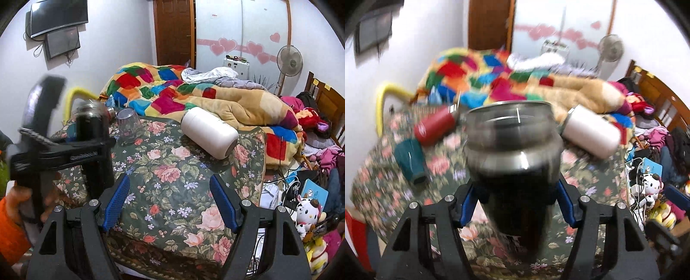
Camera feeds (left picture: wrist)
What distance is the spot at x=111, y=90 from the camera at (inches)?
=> 30.7 inches
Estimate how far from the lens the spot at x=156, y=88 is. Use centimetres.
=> 85.8 centimetres
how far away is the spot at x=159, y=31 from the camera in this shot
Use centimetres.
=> 203.7 centimetres
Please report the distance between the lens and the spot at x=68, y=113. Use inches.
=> 42.7 inches
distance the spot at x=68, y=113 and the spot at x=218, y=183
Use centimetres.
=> 150.5 centimetres
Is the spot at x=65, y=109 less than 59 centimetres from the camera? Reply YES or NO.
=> NO
